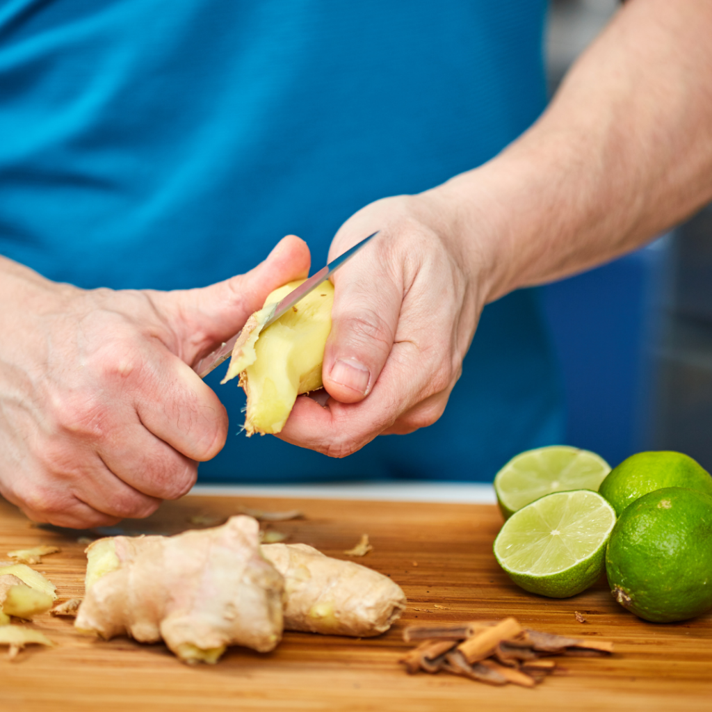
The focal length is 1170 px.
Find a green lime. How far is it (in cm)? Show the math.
Position in the image: (557, 542)
Endpoints: (507, 572), (612, 508)
Apparent size = √((612 - 507)² + (572 - 508)²) = 123 px
Real size ≈ 5.4 cm
Distance = focal length · real size / apparent size = 1170 · 5.4 / 123 = 51.4 cm
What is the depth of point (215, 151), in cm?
65.9
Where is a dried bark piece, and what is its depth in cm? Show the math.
Position in the image: (445, 630)
Endpoints: (403, 635), (496, 624)
Apparent size = √((496 - 403)² + (635 - 624)²) = 94 px
Real size ≈ 3.7 cm
Distance = focal length · real size / apparent size = 1170 · 3.7 / 94 = 46.1 cm
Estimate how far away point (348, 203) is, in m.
0.68
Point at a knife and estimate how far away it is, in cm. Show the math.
Position in the image: (279, 308)
Endpoints: (196, 373), (379, 231)
Apparent size = √((379 - 196)² + (373 - 231)²) = 232 px
Real size ≈ 9.7 cm
Distance = focal length · real size / apparent size = 1170 · 9.7 / 232 = 48.9 cm
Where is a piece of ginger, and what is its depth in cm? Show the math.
Position in the image: (185, 590)
Endpoints: (87, 587), (283, 593)
Apparent size = √((283 - 87)² + (593 - 587)²) = 196 px
Real size ≈ 7.4 cm
Distance = focal length · real size / apparent size = 1170 · 7.4 / 196 = 44.2 cm
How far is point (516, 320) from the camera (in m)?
0.74
